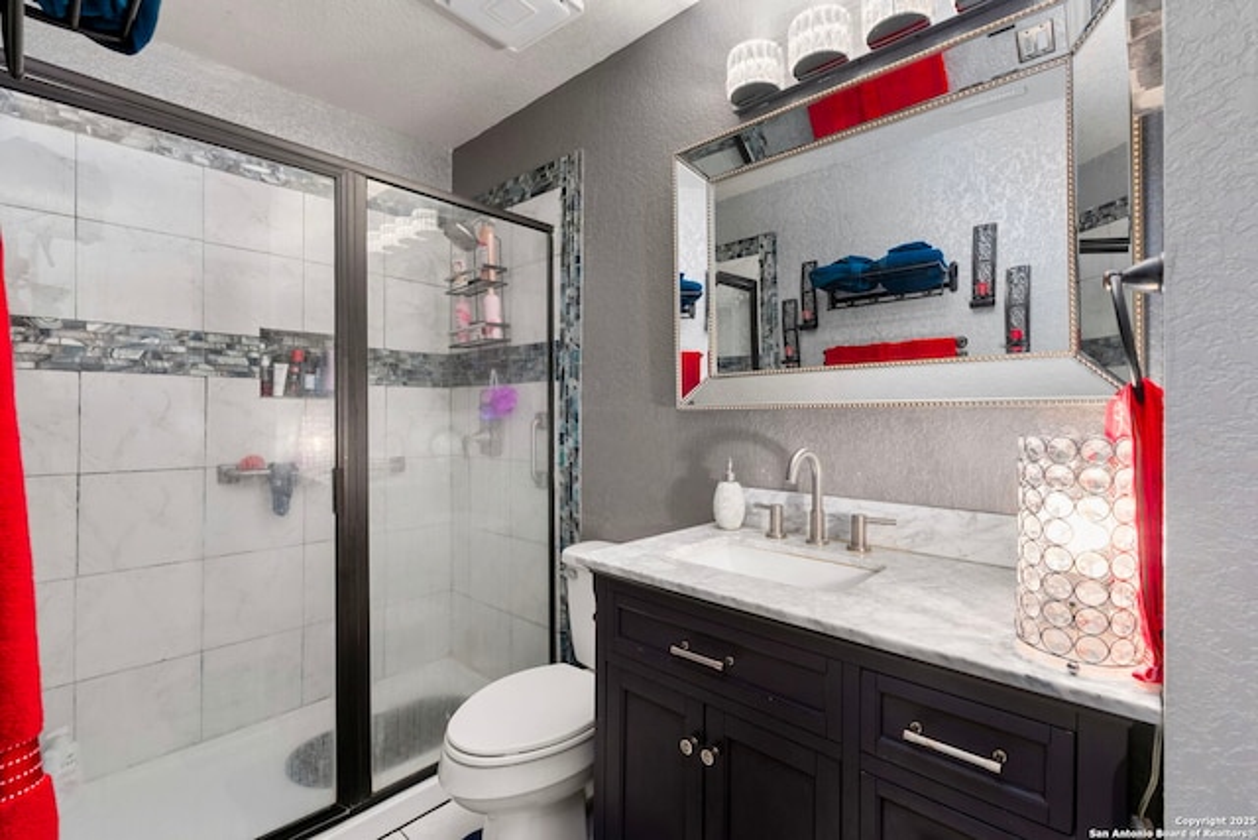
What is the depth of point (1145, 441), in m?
0.714
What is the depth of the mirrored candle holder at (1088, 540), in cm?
75.4
